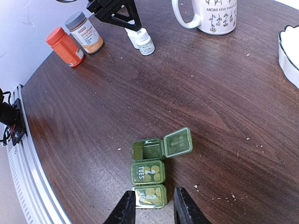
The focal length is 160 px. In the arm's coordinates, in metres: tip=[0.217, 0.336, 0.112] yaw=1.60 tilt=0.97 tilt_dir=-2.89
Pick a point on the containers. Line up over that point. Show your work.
Containers: pixel (152, 170)
Where the gripper would land: (179, 193)
Error right in the image ≈ -0.026 m
Error up in the image ≈ 0.029 m
Image right, in the arm's axes = (cos(yaw), sin(yaw)) = (cos(1.60), sin(1.60)) = (-0.029, 1.000)
Image up, in the arm's axes = (-sin(yaw), cos(yaw)) = (-1.000, -0.029)
Move = error right · image right + error up · image up = -0.026 · (-0.029, 1.000) + 0.029 · (-1.000, -0.029) = (-0.028, -0.027) m
Target = tip + move = (0.217, 0.336) + (-0.028, -0.027) = (0.189, 0.309) m
Distance to move = √((-0.028)² + (-0.027)²) = 0.039 m
Lined up already (within 0.02 m)? 0.039 ≥ 0.02, so no
